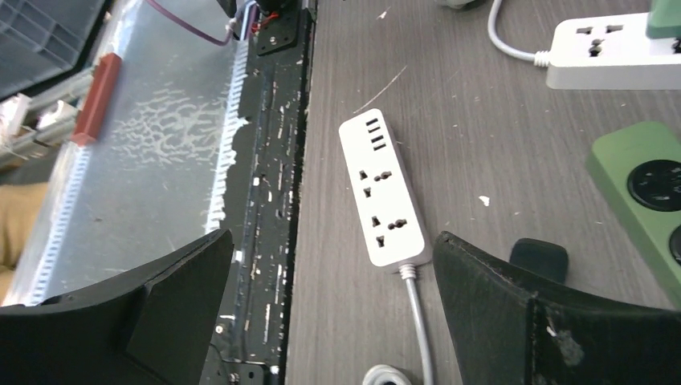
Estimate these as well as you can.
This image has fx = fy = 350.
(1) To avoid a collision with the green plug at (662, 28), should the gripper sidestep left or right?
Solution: left
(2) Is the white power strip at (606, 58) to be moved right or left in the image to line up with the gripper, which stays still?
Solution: left
